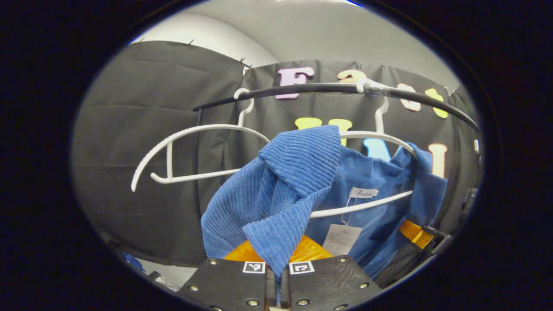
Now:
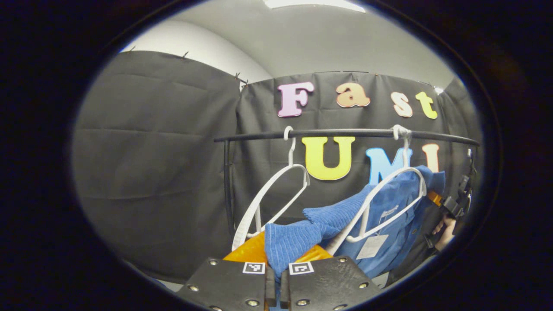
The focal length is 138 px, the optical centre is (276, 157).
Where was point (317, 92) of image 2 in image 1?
[317, 76]
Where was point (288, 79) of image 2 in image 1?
[289, 64]
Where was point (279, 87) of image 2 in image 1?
[279, 71]
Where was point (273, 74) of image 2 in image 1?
[280, 61]
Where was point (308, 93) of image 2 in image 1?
[307, 78]
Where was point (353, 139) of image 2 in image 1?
[350, 125]
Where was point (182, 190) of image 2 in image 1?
hidden
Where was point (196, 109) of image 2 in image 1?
[196, 89]
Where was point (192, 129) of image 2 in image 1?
[189, 107]
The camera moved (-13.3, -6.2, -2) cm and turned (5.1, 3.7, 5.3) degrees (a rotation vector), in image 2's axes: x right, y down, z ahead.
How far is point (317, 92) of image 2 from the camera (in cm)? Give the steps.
Match in image 1: (317, 76)
Lens distortion: too large to triangulate
Estimated depth ~ 97.6 cm
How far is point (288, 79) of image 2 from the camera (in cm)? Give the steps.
Match in image 1: (289, 64)
Lens distortion: too large to triangulate
Estimated depth ~ 110.6 cm
